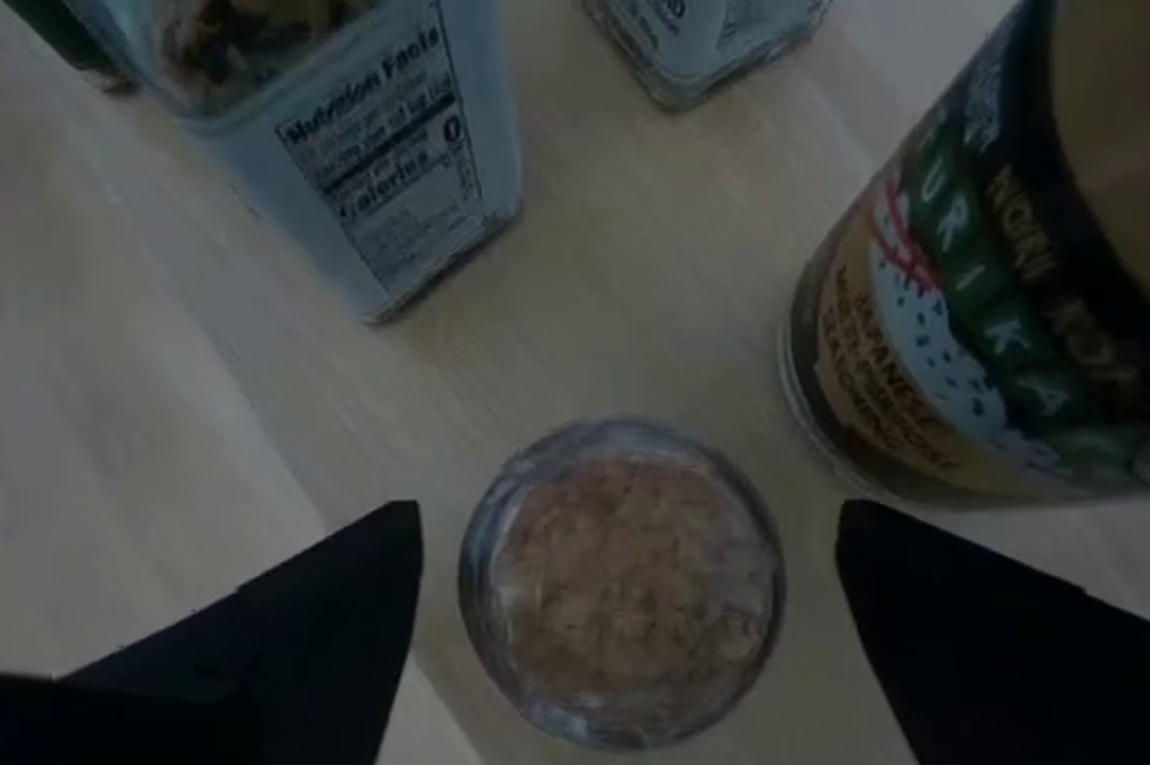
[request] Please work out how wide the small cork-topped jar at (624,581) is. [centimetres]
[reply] Approx. 5.8 cm
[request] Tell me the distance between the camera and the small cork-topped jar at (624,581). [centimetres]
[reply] Approx. 12.6 cm
